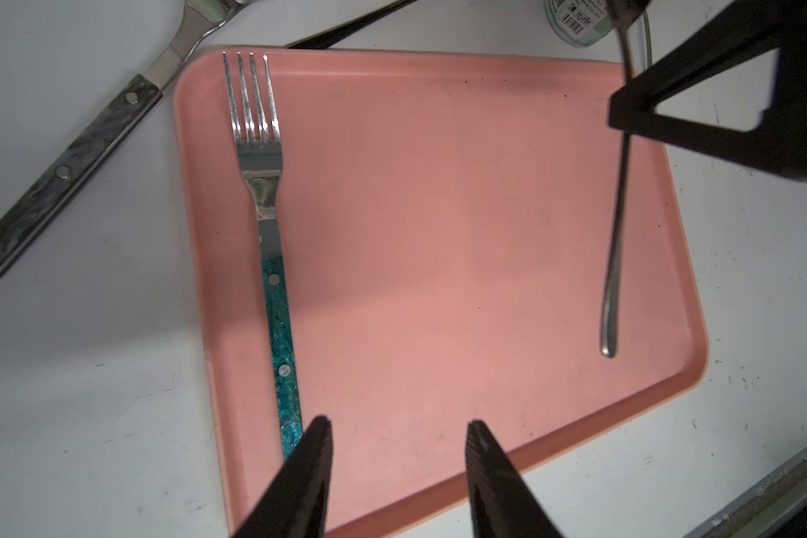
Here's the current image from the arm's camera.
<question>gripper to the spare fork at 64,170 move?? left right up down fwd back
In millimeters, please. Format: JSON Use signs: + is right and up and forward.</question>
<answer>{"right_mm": -161, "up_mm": 46, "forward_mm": 93}</answer>
